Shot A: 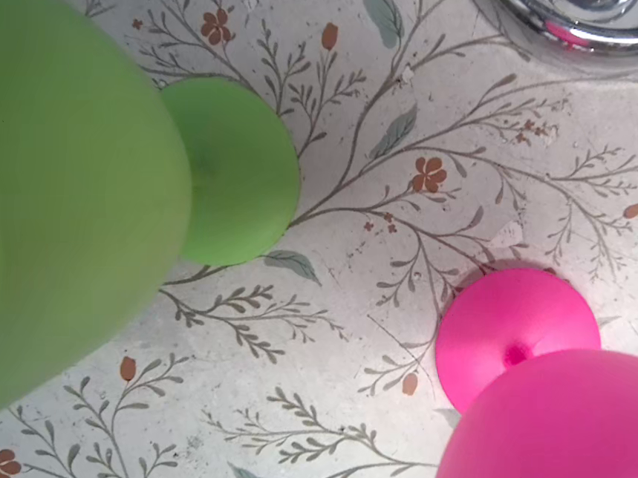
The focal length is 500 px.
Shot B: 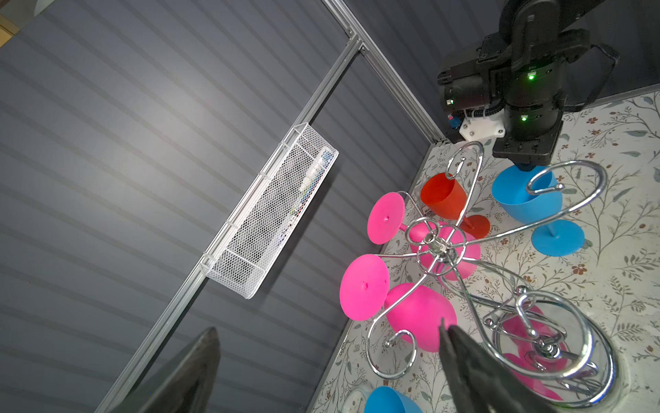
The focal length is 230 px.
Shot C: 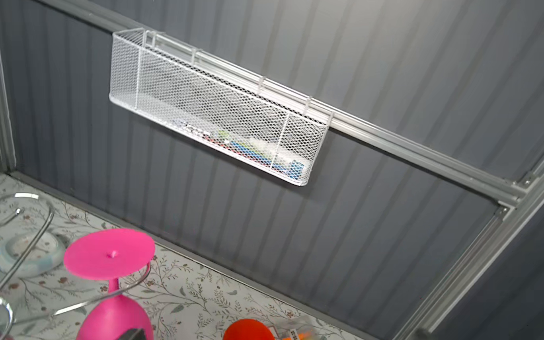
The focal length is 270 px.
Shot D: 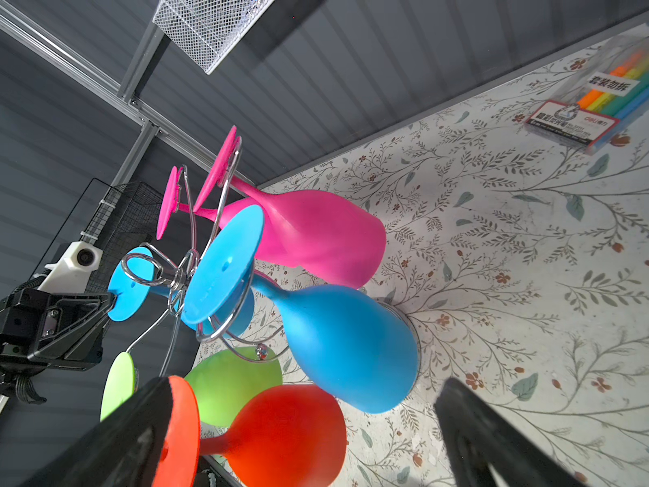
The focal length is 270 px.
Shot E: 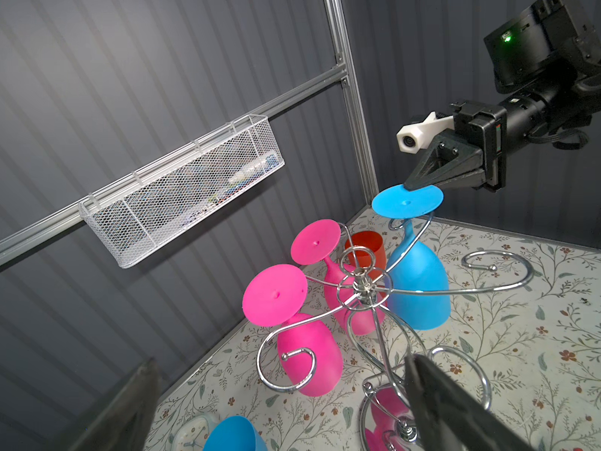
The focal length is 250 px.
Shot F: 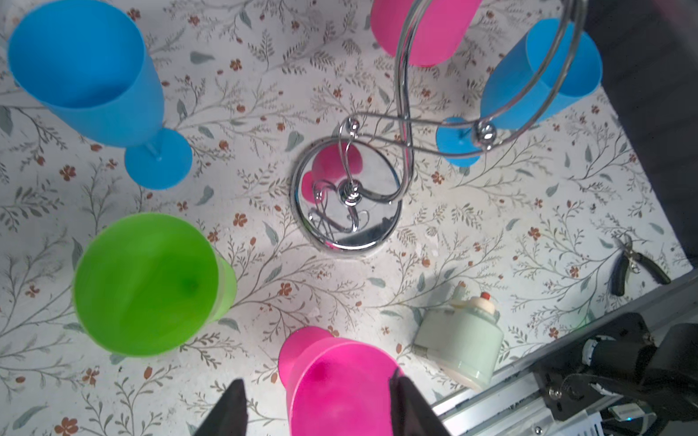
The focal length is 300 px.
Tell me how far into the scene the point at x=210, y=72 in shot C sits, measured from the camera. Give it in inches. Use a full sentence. The distance between the camera and the point at x=210, y=72 in shot C comes out to 21.6 inches.
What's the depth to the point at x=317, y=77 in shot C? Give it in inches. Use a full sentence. The point at x=317, y=77 in shot C sits 20.5 inches from the camera.
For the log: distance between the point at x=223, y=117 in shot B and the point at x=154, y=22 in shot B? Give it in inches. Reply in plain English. Straight-line distance, the point at x=223, y=117 in shot B to the point at x=154, y=22 in shot B: 8.5 inches.
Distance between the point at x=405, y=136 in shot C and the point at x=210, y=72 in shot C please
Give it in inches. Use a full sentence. The distance of the point at x=405, y=136 in shot C from the point at x=210, y=72 in shot C is about 15.6 inches.
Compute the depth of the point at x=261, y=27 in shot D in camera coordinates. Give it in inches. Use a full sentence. Measured from the camera, the point at x=261, y=27 in shot D is 20.3 inches away.
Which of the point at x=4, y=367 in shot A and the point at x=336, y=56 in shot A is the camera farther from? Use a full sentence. Of the point at x=4, y=367 in shot A and the point at x=336, y=56 in shot A, the more distant from the viewpoint is the point at x=336, y=56 in shot A.
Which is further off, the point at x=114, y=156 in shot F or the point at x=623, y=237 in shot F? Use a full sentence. In terms of distance to the camera, between the point at x=114, y=156 in shot F and the point at x=623, y=237 in shot F the larger belongs to the point at x=623, y=237 in shot F.
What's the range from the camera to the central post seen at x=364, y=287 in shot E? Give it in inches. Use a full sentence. The central post seen at x=364, y=287 in shot E has a depth from the camera of 10.1 inches.
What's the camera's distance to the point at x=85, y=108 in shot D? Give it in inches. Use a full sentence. Seen from the camera, the point at x=85, y=108 in shot D lies at a depth of 26.9 inches.
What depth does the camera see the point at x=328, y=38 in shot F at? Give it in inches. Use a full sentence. The point at x=328, y=38 in shot F sits 17.5 inches from the camera.
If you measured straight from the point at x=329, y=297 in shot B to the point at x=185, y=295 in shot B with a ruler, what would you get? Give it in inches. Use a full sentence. The segment joining the point at x=329, y=297 in shot B and the point at x=185, y=295 in shot B has a length of 15.7 inches.
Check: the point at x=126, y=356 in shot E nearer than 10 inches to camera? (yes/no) No
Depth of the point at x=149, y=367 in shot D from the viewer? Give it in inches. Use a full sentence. The point at x=149, y=367 in shot D lies at roughly 29.5 inches from the camera.
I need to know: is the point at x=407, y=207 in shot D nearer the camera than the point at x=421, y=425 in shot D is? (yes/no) No
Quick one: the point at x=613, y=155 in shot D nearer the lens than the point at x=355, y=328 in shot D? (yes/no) No
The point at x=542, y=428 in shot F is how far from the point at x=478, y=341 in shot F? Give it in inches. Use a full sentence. The actual distance between the point at x=478, y=341 in shot F and the point at x=542, y=428 in shot F is close to 8.0 inches.
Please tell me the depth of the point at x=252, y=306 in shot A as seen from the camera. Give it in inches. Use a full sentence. The point at x=252, y=306 in shot A appears at a camera distance of 9.5 inches.
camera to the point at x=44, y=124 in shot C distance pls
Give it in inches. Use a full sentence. The z-distance from the camera to the point at x=44, y=124 in shot C is 28.9 inches.
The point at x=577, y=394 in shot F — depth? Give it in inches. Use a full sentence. The range from the camera to the point at x=577, y=394 in shot F is 16.5 inches.
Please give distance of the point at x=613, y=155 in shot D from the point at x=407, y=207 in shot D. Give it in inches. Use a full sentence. A straight line from the point at x=613, y=155 in shot D to the point at x=407, y=207 in shot D would be 10.1 inches long.
